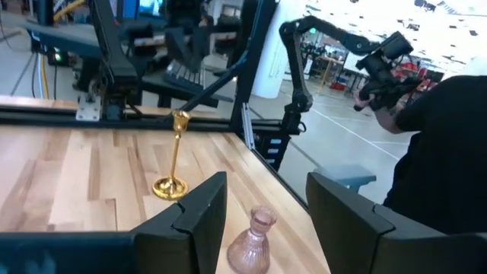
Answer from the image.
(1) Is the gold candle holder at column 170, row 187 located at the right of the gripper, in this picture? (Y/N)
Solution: N
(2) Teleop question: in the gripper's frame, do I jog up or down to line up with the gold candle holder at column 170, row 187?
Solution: down
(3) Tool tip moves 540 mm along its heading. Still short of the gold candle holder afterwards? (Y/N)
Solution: N
